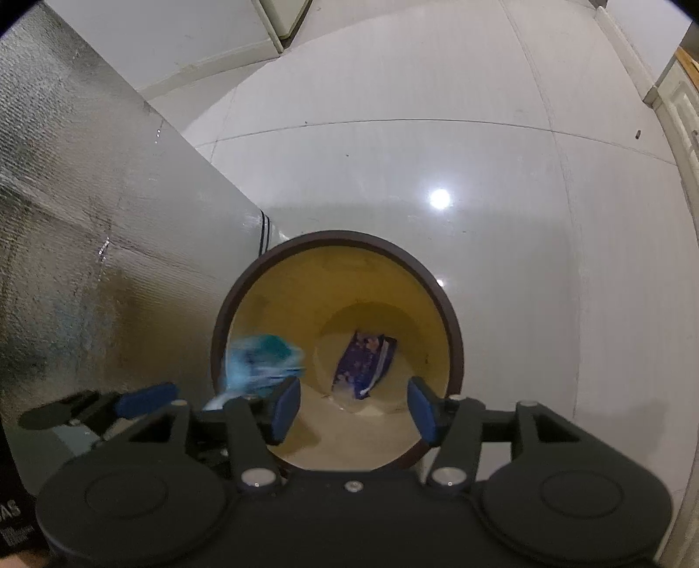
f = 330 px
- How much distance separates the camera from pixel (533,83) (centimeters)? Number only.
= 57.4
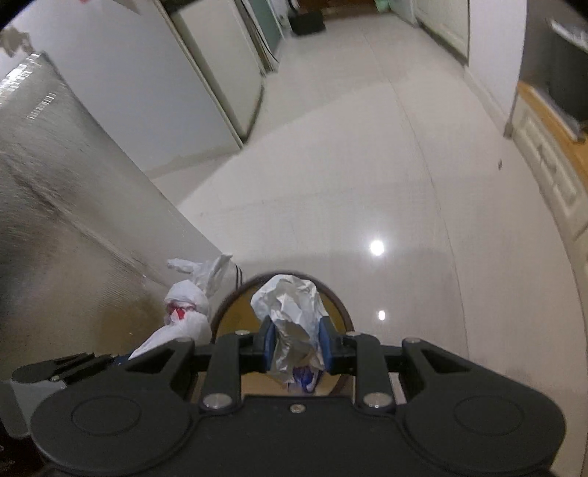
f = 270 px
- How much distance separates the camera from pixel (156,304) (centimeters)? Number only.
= 42.7
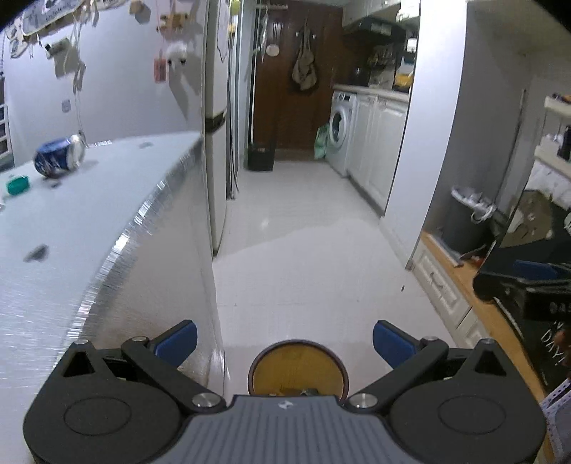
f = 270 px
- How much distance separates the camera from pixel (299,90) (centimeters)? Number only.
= 257.6
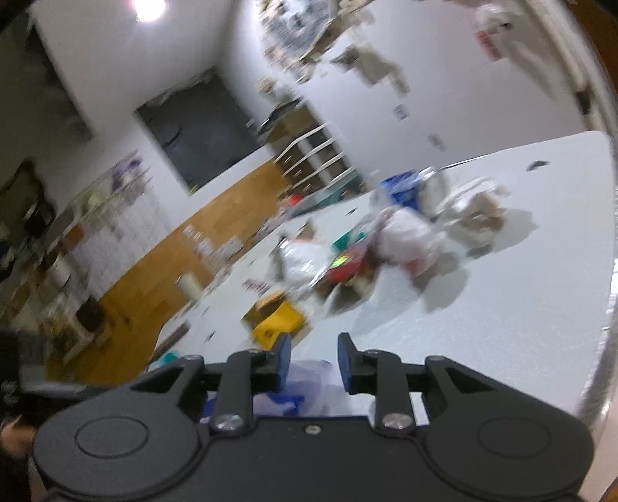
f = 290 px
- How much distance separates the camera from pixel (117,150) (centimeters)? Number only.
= 142.2
